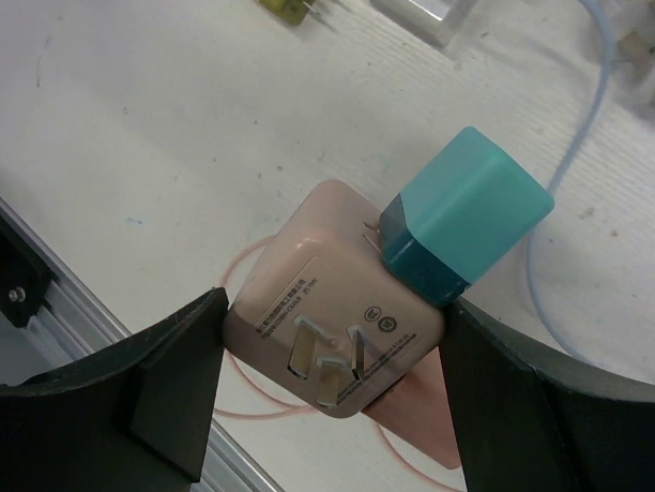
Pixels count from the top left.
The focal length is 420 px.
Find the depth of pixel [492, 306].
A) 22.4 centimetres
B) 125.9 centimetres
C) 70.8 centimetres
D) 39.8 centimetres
A
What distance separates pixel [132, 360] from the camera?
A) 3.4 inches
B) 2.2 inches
A
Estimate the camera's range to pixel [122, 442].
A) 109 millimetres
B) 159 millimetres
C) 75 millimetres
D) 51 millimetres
C
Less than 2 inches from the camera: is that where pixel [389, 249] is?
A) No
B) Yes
A
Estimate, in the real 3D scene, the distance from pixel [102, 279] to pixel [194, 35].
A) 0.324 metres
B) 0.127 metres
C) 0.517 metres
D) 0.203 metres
D
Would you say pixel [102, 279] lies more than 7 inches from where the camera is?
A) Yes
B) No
A
